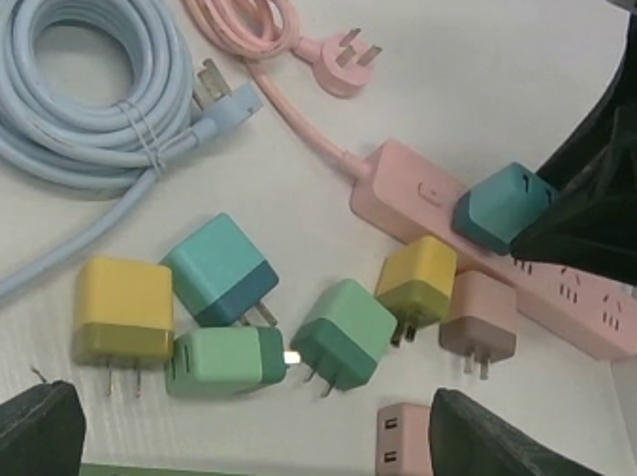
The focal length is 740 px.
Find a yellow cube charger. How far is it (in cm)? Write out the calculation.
Location: (415, 281)
Endpoints: (380, 302), (454, 275)
Span in the image = √((454 − 380)² + (302 − 275)²) = 79 px
True span ≈ 4.3 cm
Distance = focal length × true span / span in the image = 740 × 4.3 / 79 = 40.3 cm
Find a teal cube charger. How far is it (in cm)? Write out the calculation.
Location: (507, 202)
Endpoints: (471, 240), (530, 174)
Span in the image = √((530 − 471)² + (240 − 174)²) = 89 px
True span ≈ 4.9 cm
Distance = focal length × true span / span in the image = 740 × 4.9 / 89 = 40.7 cm
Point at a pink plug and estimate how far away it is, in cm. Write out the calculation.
Location: (340, 61)
Endpoints: (324, 40), (367, 83)
Span in the image = √((367 − 324)² + (83 − 40)²) = 61 px
True span ≈ 3.6 cm
Distance = focal length × true span / span in the image = 740 × 3.6 / 61 = 43.7 cm
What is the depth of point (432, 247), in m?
0.408
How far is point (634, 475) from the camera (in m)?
0.503
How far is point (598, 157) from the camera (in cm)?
35.1
